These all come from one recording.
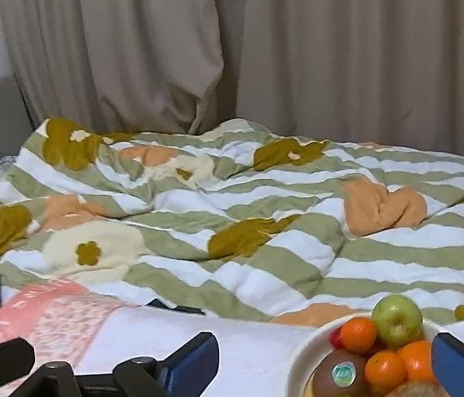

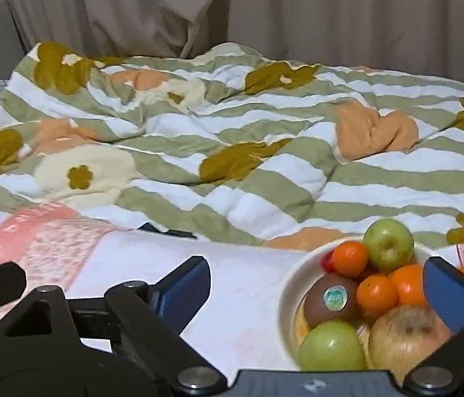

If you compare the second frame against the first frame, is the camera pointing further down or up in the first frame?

up

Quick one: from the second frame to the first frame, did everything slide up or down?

down

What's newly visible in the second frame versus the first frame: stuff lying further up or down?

down

